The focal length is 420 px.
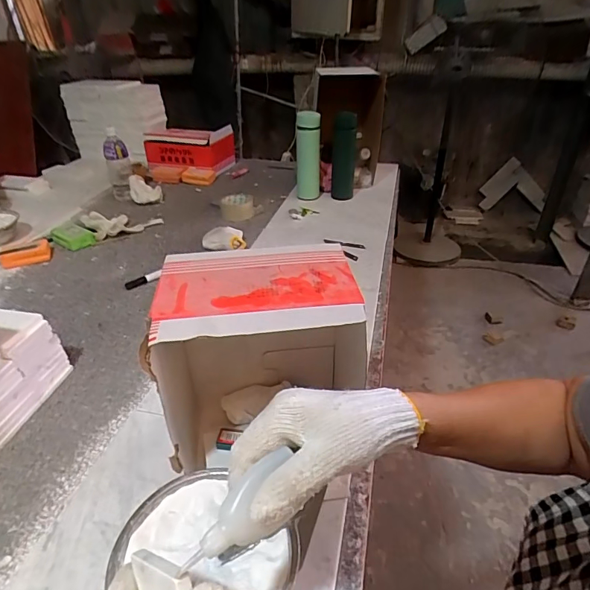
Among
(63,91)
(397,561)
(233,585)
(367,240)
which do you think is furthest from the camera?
(63,91)

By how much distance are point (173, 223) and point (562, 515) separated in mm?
1051

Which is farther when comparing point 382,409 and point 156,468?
point 156,468

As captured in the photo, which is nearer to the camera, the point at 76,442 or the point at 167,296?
the point at 167,296

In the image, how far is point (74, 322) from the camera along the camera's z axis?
0.771 m

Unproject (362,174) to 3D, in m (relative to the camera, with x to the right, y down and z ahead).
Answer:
(0.214, -0.381, 1.334)

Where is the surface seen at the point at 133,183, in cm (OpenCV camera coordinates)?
(-47.5, -32.8, 124.1)

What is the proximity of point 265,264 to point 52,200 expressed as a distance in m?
1.179

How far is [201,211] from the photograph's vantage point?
1185 millimetres

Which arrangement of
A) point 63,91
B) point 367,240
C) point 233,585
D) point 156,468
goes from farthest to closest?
point 63,91, point 367,240, point 156,468, point 233,585

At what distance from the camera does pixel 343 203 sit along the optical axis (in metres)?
1.219

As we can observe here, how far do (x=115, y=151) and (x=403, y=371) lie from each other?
136.2 centimetres

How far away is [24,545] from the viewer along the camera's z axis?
444 millimetres

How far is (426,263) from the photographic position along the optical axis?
259.0 cm

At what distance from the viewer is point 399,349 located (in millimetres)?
1908

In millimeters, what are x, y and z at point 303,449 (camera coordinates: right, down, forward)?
(6, 105, 287)

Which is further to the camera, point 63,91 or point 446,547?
point 63,91

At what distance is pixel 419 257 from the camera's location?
2.623m

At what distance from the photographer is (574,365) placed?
190.0cm

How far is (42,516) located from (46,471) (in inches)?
2.52

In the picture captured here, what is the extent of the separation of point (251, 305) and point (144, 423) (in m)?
0.310

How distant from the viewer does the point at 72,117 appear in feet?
5.252

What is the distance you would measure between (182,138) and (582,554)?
1.495 m
